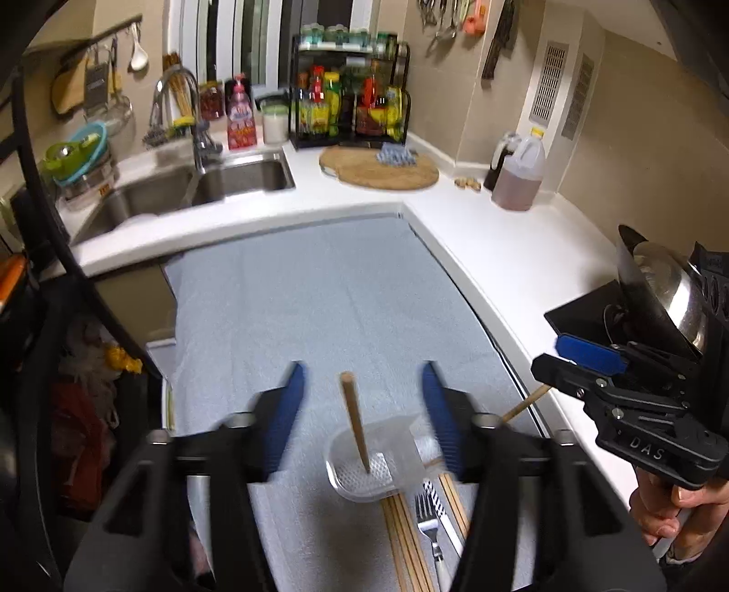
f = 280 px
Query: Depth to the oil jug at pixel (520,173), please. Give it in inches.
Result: Depth: 23.7in.
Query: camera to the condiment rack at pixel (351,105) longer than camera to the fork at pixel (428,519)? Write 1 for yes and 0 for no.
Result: 1
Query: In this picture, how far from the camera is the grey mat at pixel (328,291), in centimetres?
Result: 47.6cm.
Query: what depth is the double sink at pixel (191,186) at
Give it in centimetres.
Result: The double sink at pixel (191,186) sits about 67.3cm away.
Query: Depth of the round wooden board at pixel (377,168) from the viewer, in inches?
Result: It's about 27.9in away.
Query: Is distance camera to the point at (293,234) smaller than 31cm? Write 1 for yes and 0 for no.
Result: 0
